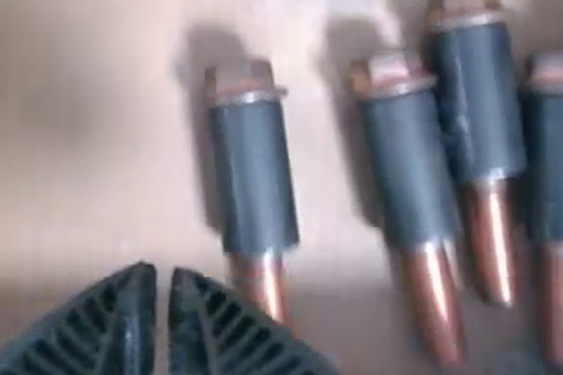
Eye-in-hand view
Next: overall length of the copper bolt at x=428, y=268.
Answer:
Approximately 1.2 in.
How far is the copper bolt at x=428, y=268 from where the picture was taken?
Answer:
Approximately 6.5 in.
